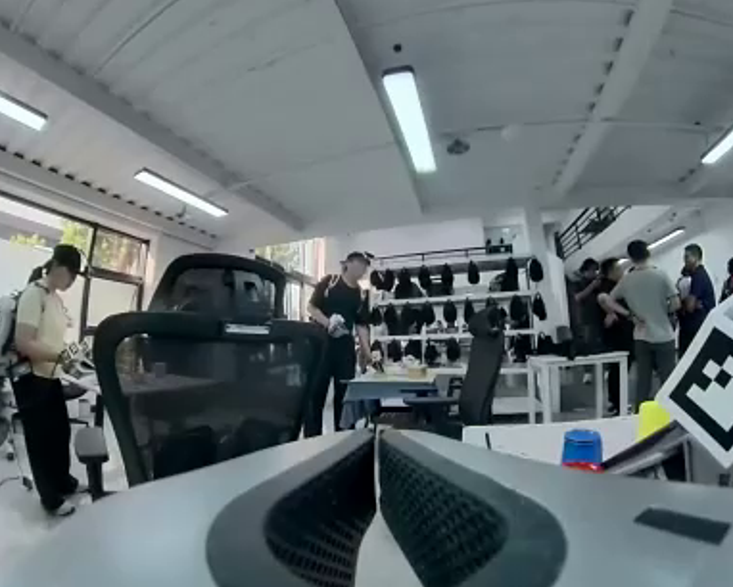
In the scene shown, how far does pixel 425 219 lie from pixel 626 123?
2.640 meters

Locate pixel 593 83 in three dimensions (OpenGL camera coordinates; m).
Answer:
(1.836, 1.712, -1.667)

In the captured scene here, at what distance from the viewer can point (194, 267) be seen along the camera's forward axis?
54.5 centimetres

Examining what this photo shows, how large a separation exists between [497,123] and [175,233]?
4.753m

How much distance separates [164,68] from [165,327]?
231.2 cm

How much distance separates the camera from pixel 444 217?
151.83 inches

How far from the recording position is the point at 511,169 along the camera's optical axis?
3088 millimetres

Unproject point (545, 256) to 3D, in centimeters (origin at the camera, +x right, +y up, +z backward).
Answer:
(229.3, 47.8, -333.9)

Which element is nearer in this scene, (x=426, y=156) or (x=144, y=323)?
(x=144, y=323)

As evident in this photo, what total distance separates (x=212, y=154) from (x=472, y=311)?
324.3 cm

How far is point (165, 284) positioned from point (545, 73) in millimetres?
2702

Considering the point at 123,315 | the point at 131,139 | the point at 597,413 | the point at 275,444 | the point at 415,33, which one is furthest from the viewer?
the point at 597,413

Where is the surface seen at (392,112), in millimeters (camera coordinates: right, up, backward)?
(215, 1554, -2237)

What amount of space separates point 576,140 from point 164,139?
13.376ft

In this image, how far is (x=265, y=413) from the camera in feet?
2.128

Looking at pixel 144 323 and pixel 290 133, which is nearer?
pixel 144 323

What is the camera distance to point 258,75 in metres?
1.780

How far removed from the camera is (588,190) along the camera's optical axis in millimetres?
3240

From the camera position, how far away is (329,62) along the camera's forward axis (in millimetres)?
1724

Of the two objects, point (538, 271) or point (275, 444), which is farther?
point (538, 271)

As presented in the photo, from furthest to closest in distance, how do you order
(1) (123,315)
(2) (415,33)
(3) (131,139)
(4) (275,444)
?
(3) (131,139) → (2) (415,33) → (4) (275,444) → (1) (123,315)

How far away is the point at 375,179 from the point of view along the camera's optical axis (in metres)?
3.343

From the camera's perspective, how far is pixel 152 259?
12.917 ft
